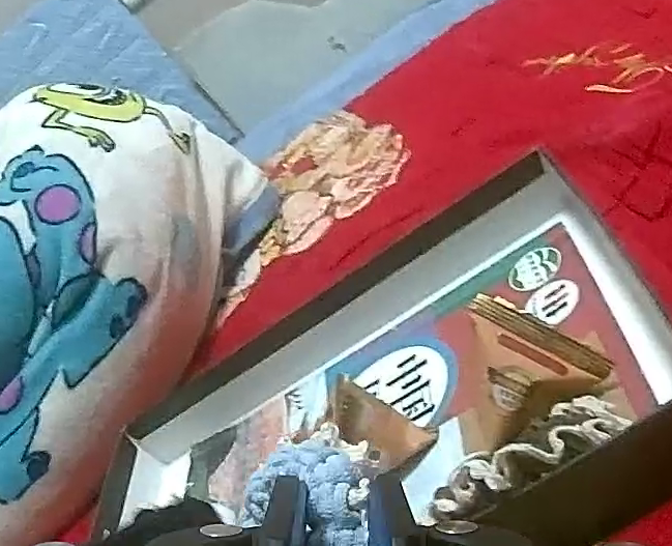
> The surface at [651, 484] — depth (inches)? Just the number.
9.1
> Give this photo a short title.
Gripper Over an Open Box
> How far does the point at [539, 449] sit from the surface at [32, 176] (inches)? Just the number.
18.3
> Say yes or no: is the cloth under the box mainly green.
No, it's mainly red.
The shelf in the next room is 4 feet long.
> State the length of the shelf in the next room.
4 feet
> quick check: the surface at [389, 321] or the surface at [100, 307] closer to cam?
surface at [389, 321]
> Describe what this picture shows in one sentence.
A gripper holds a light blue knitted or crocheted item over an open box containing brown pyramid-shaped packets and a cream ruffled item, on a red patterned cloth beside a pillow-like item printed with cartoon monsters.
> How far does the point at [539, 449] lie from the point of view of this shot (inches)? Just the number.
9.4
